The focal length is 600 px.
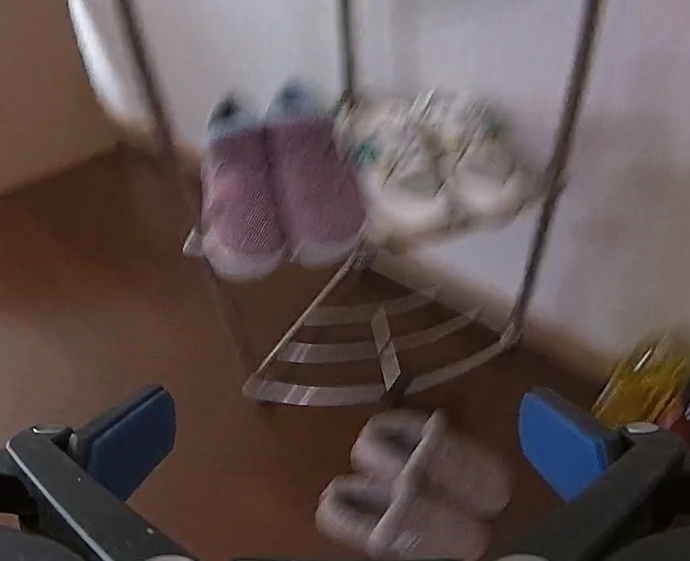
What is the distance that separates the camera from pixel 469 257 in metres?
1.080

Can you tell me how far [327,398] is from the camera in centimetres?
111.0

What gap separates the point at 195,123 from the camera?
52.64 inches

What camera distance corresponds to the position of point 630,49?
0.627 metres

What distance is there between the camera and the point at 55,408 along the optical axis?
44.23 inches

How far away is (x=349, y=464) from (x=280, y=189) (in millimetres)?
539

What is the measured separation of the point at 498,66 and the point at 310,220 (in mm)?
338

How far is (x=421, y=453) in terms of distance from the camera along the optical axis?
91.8 cm

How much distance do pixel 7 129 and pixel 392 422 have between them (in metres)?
1.275

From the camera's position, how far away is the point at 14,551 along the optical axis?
6.1 centimetres

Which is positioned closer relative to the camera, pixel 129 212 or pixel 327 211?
pixel 327 211

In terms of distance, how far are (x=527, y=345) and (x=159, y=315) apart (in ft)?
2.505

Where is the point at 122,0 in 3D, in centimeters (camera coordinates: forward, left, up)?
(49.8, 21.1, 26.2)

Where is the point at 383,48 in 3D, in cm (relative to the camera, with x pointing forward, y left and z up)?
(86.6, -5.7, 35.0)

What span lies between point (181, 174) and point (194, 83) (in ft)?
2.091

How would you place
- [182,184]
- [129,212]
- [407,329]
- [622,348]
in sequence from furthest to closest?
[129,212] → [407,329] → [622,348] → [182,184]

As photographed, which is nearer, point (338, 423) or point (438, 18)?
point (438, 18)

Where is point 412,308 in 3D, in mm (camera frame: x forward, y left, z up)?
(1206, -134, -57)

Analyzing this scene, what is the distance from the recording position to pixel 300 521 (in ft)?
3.191

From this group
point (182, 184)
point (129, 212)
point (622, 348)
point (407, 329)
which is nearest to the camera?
point (182, 184)

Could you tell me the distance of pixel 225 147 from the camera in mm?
694

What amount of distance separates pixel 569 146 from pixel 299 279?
0.667 metres
